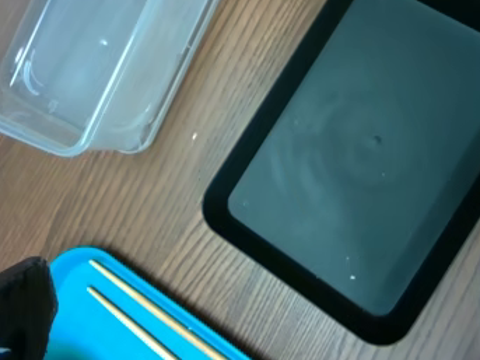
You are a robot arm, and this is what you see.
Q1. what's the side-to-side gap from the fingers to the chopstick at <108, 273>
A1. 14.8 cm left

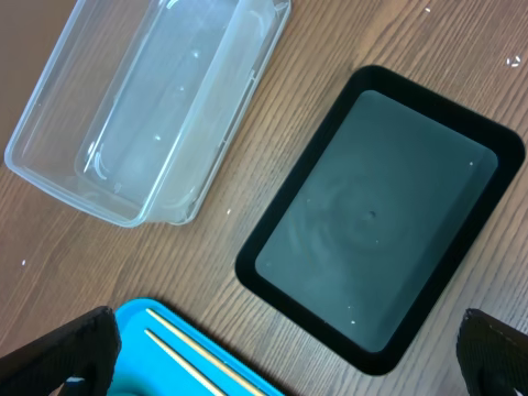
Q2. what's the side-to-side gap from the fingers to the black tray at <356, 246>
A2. 7.5 cm right

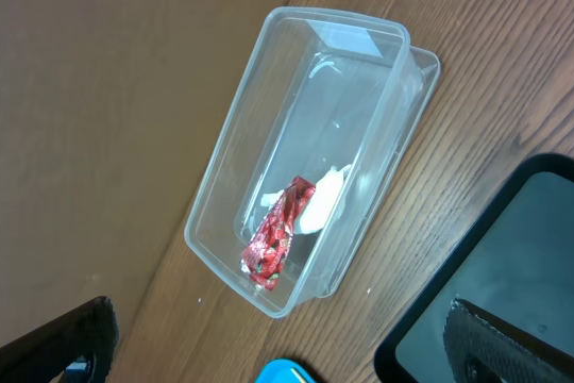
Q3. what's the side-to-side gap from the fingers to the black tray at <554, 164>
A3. 24.8 cm right

